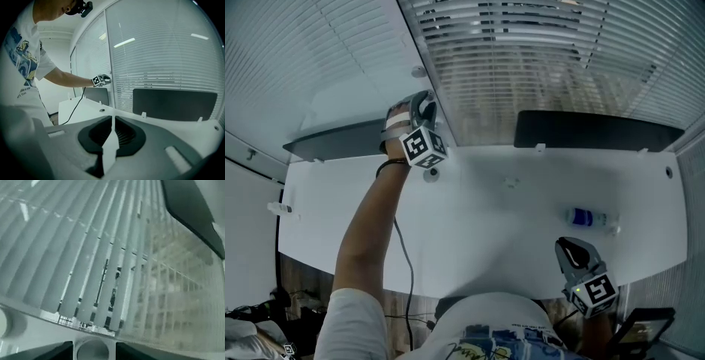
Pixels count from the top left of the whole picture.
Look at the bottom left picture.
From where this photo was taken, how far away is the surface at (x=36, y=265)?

The z-distance from the camera to the surface at (x=36, y=265) is 0.136 metres.

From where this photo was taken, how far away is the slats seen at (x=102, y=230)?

The z-distance from the camera to the slats seen at (x=102, y=230) is 0.197 metres.

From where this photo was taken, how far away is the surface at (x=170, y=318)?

The z-distance from the camera to the surface at (x=170, y=318) is 0.189 metres.

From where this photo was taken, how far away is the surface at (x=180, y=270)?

The z-distance from the camera to the surface at (x=180, y=270) is 0.240 metres.

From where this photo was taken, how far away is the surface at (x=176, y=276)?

The z-distance from the camera to the surface at (x=176, y=276) is 0.228 metres.

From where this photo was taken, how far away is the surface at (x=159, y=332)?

The z-distance from the camera to the surface at (x=159, y=332) is 0.171 metres.

